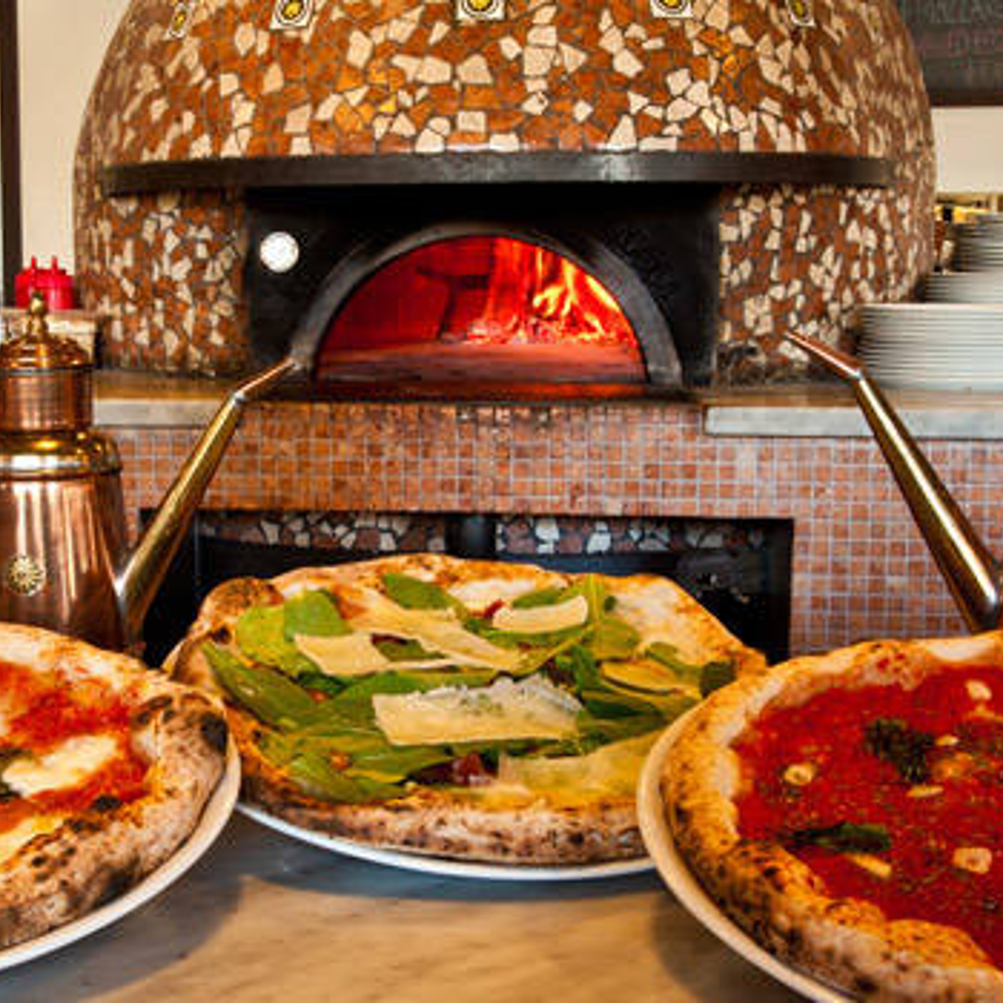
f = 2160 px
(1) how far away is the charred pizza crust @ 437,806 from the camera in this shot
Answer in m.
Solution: 0.953 meters.
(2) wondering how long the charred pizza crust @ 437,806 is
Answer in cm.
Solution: 26.0 centimeters.
